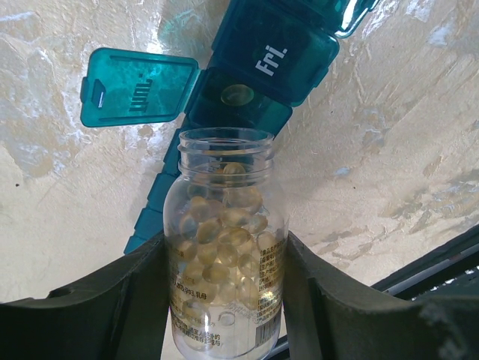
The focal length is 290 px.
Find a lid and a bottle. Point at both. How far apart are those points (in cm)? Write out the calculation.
Lid: pixel (130, 88), depth ≈ 9.2 cm
Bottle: pixel (225, 217), depth ≈ 10.4 cm
Offset in the image plane ≈ 5.1 cm
Depth offset = 10.4 - 9.2 = 1.2 cm
Straight-line distance = √(offset in the image plane² + depth offset²) = √(5.1² + 1.2²) = 5.2 cm
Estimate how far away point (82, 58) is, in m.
0.127
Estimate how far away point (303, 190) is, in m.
0.177
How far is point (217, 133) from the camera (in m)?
0.108
